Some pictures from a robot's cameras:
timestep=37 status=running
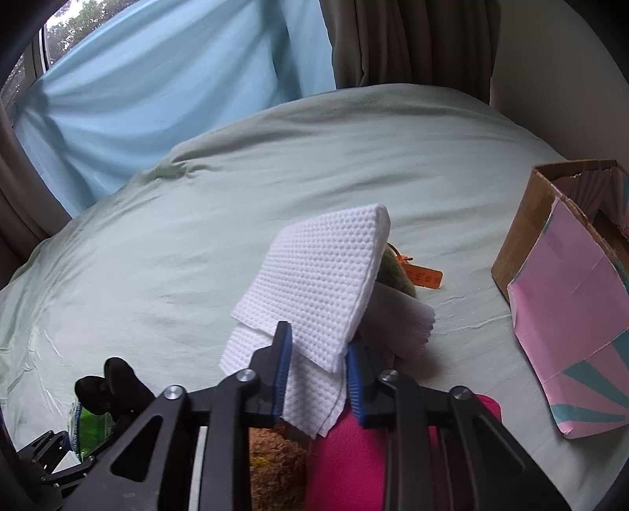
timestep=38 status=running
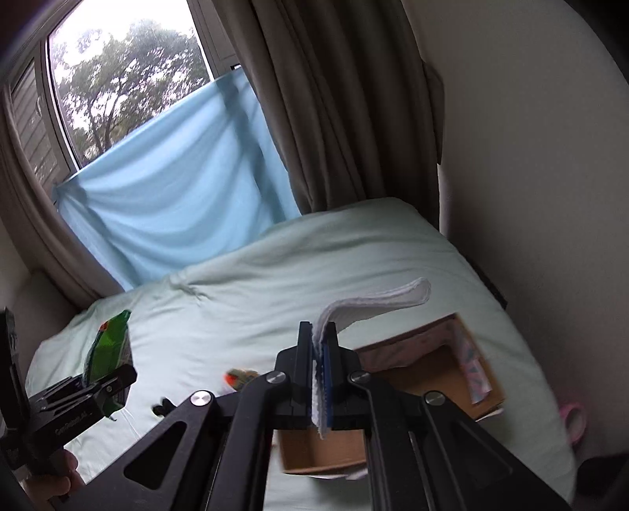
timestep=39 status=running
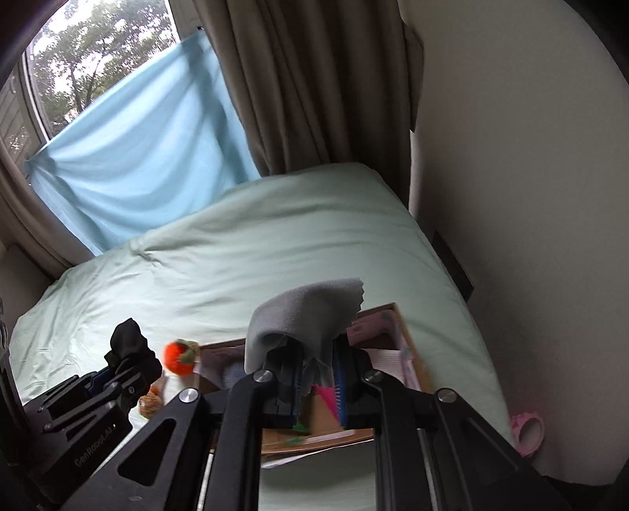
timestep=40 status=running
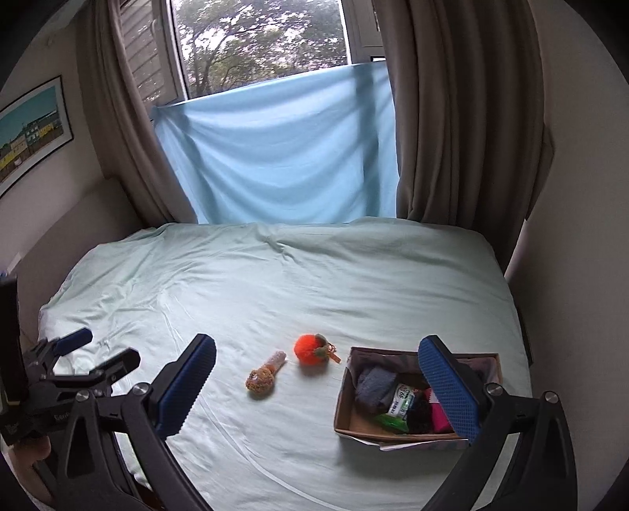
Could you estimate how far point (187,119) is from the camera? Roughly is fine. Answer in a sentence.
Point (187,119) lies at roughly 946 millimetres from the camera.
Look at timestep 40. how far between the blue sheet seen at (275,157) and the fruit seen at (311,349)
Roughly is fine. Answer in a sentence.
The estimated distance from the fruit seen at (311,349) to the blue sheet seen at (275,157) is 882 millimetres.
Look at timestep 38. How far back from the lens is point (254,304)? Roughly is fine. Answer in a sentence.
Point (254,304) has a depth from the camera of 625 millimetres.
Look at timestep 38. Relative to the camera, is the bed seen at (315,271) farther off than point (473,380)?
yes
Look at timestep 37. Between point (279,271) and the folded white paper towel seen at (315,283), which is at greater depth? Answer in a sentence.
Comparing point (279,271) with the folded white paper towel seen at (315,283), the object at greater depth is point (279,271).
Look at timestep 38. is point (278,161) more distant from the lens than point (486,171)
yes
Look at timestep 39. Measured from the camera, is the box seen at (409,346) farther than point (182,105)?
no
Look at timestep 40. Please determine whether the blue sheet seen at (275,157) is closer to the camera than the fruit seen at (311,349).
no
